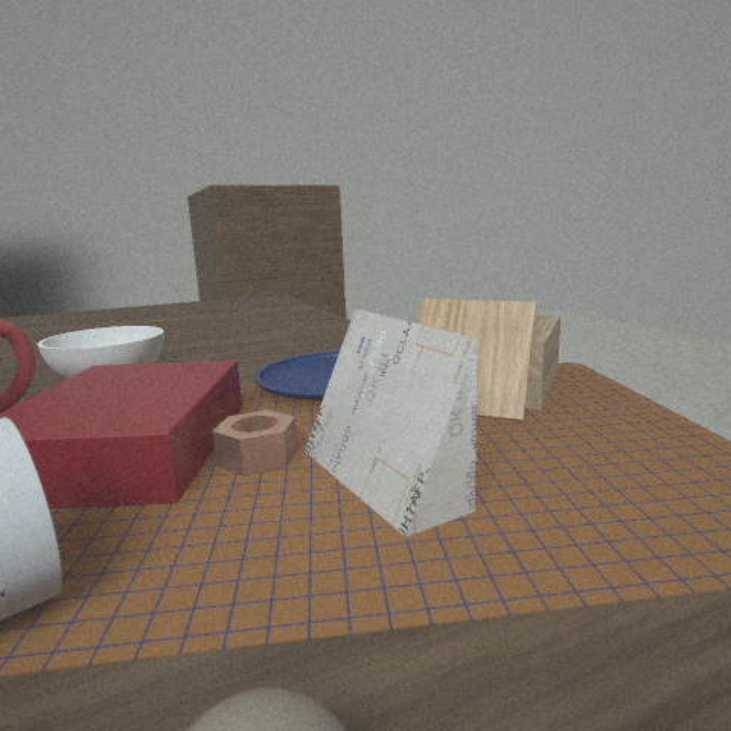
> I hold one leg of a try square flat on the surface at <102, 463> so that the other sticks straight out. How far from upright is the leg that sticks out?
90 deg.
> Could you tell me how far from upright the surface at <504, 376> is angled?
29 deg.
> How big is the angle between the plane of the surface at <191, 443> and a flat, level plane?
90 deg.
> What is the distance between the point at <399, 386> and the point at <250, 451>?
9 centimeters.
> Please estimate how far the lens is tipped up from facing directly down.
75 deg.
